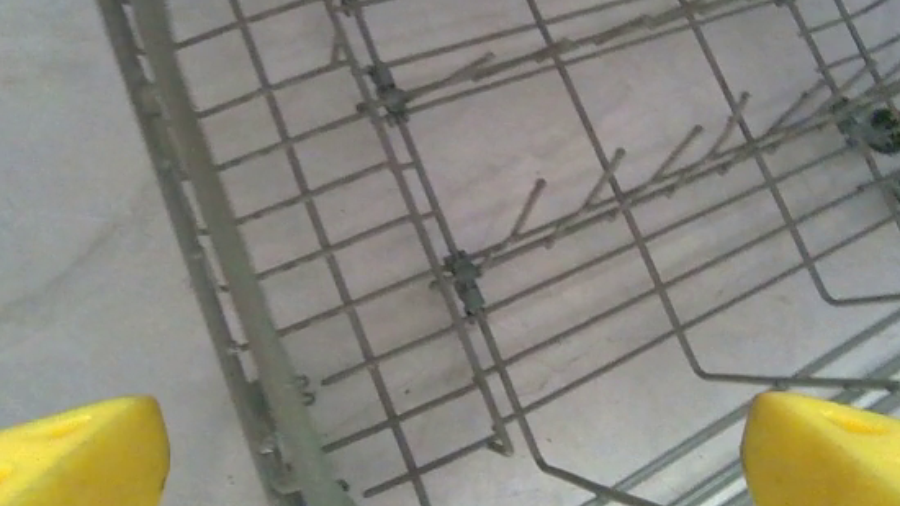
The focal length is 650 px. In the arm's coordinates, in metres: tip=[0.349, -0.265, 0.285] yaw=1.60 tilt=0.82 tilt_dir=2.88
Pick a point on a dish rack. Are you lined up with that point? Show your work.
Dish rack: at (532, 97)
Where the gripper would land if lowered straight down: (305, 408)
Error right in the image ~ 0.135 m
Error up in the image ~ 0.190 m
Image right, in the arm's axes = (cos(yaw), sin(yaw)) = (cos(1.60), sin(1.60)) = (-0.029, 1.000)
Image up, in the arm's axes = (-sin(yaw), cos(yaw)) = (-1.000, -0.029)
Move = error right * image right + error up * image up = 0.135 * (-0.029, 1.000) + 0.190 * (-1.000, -0.029) = (-0.194, 0.129) m
Goal = tip + move = (0.349, -0.265) + (-0.194, 0.129) = (0.155, -0.136) m
Length of the move = sqrt((-0.194)**2 + 0.129**2) = 0.233 m
Lined up (within 0.02 m)? 0.233 >= 0.02, so no
